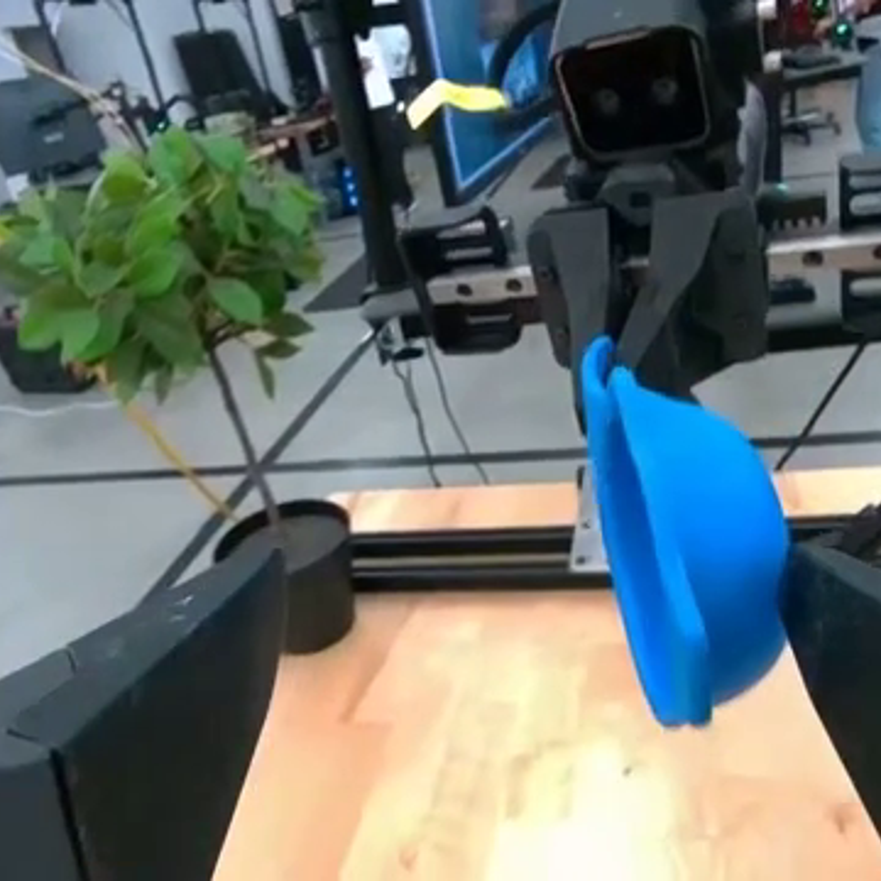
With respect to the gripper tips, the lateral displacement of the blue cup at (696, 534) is 2.0 centimeters right.
